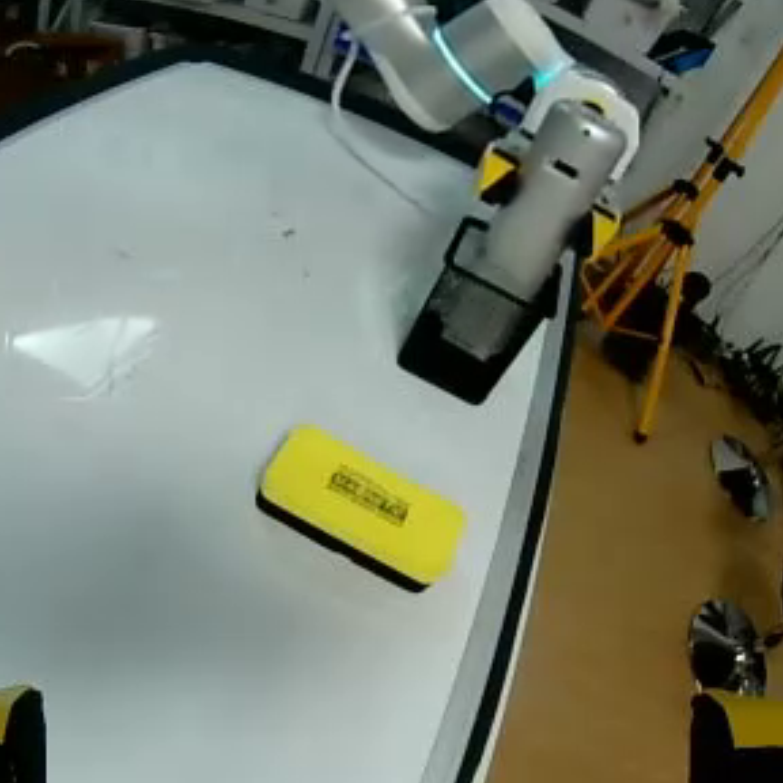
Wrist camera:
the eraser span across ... 5.4 cm
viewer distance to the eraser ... 30.8 cm
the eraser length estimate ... 11.3 cm
